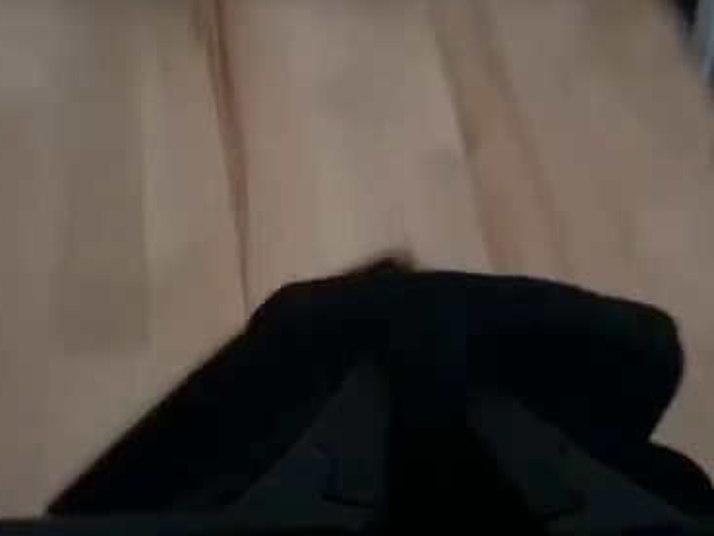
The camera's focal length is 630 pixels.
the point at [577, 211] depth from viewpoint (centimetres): 36
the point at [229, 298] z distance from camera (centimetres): 31
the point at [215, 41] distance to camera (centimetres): 39
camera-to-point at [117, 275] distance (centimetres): 31
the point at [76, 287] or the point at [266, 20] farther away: point at [266, 20]
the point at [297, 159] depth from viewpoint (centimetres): 36
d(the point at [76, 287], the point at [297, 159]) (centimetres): 13
